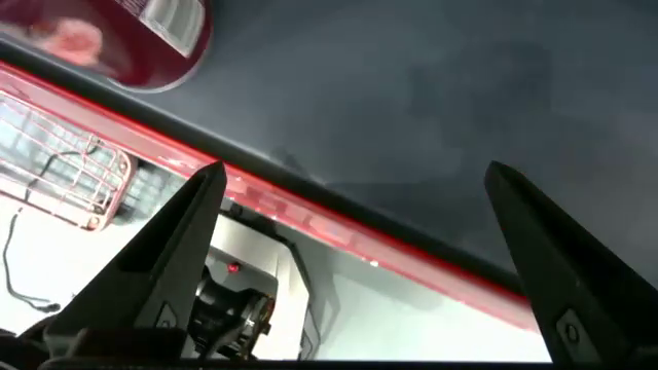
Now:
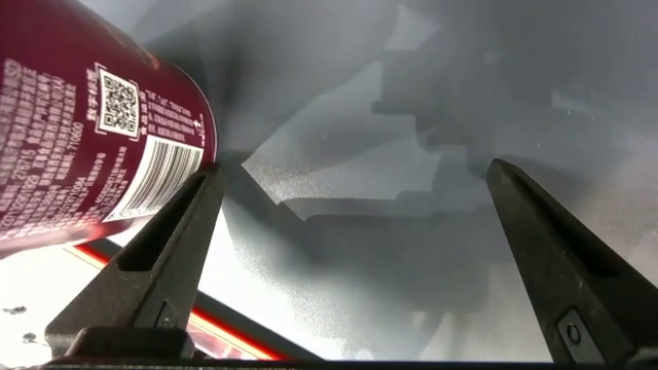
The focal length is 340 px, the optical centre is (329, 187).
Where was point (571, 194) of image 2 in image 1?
[477, 25]
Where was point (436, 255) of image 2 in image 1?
[373, 82]
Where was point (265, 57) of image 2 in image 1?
out of view
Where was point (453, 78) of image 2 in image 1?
out of view
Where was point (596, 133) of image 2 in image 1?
out of view
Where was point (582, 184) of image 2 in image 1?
[485, 16]
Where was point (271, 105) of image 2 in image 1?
out of view
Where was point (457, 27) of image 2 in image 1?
out of view
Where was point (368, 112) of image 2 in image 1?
out of view
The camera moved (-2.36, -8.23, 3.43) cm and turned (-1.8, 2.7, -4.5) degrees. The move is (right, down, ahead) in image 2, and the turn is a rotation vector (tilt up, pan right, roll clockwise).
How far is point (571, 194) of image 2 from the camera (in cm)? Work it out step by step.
Same point in image 1: (477, 25)
Lens distortion: small
With the camera's turn undone = (477, 25) rotated by (1.8, -2.7, 4.5) degrees = (473, 27)
Parallax in y = 27 - 194 = -167 px
Pixels from centre = 27 - 187 = -160 px
Depth = (focal length * move down - pixels from centre * move ahead) / parallax = (340 * (-8.23) - (-160) * 3.43) / (-167) = (-2798.2 - (-548.8)) / (-167) = -2249.4 / (-167) = 13.5 cm
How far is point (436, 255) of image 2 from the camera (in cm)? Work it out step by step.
Same point in image 1: (373, 82)
Lens distortion: small
With the camera's turn undone = (373, 82) rotated by (1.8, -2.7, 4.5) degrees = (366, 74)
Parallax in y = 74 - 255 = -181 px
Pixels from centre = 74 - 187 = -113 px
Depth = (focal length * move down - pixels from centre * move ahead) / parallax = (340 * (-8.23) - (-113) * 3.43) / (-181) = (-2798.2 - (-387.59)) / (-181) = -2410.61 / (-181) = 13.3 cm
